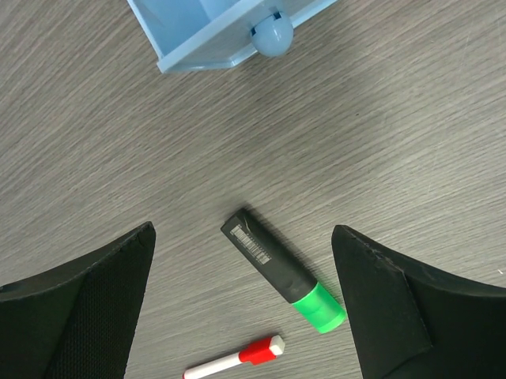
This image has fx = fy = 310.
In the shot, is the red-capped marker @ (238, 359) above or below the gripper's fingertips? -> The red-capped marker @ (238, 359) appears below the gripper's fingertips in the shot.
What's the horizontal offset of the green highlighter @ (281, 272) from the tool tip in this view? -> For the green highlighter @ (281, 272): 2.2 cm right.
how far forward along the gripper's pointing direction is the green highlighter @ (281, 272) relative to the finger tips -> The green highlighter @ (281, 272) is 1.0 cm ahead.
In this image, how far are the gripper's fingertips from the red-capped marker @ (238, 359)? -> The red-capped marker @ (238, 359) is 16.4 cm away.
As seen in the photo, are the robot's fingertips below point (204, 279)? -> No.
